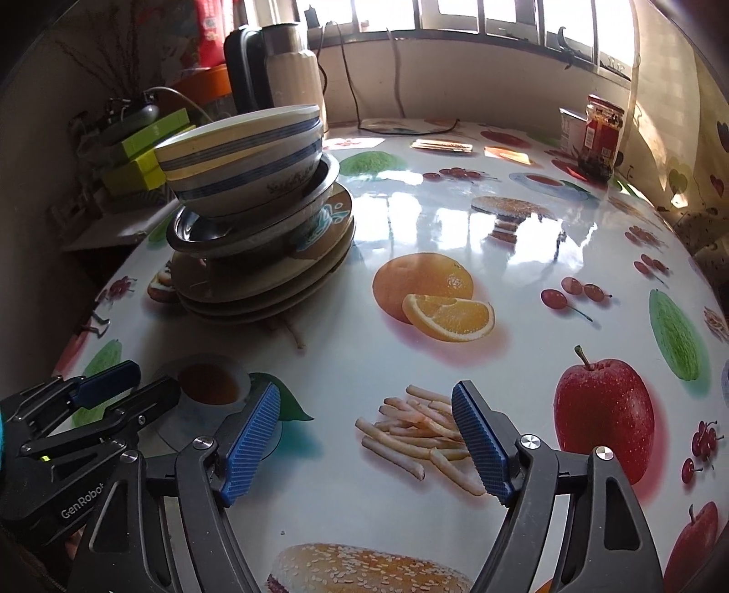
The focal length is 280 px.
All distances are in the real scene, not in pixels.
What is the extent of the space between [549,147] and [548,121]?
0.14 meters

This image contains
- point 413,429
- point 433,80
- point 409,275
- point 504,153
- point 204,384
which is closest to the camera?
point 413,429

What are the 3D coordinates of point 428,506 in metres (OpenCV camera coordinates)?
(0.028, 0.083, 0.096)

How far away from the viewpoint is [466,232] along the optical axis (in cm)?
20.8

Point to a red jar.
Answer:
(601, 132)

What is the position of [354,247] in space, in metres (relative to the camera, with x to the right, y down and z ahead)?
(-0.007, -0.047, 0.208)

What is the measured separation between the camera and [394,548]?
0.277 feet

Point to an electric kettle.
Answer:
[247, 68]

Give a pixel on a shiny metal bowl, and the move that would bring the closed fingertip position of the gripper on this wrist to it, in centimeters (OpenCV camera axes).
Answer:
[205,232], offset (-11.5, -9.2, 4.4)

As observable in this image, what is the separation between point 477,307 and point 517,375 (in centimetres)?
4.9

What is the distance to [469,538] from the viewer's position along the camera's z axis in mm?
82

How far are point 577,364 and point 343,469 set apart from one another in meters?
0.14

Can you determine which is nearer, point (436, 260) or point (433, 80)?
point (436, 260)

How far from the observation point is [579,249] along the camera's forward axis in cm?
18.6

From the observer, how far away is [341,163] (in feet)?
1.08

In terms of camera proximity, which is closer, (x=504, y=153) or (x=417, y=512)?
(x=417, y=512)

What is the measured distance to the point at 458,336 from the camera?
0.15 m

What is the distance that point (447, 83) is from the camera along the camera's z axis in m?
0.45

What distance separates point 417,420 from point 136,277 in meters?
0.31

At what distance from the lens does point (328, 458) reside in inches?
4.52

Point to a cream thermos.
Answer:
[296, 78]
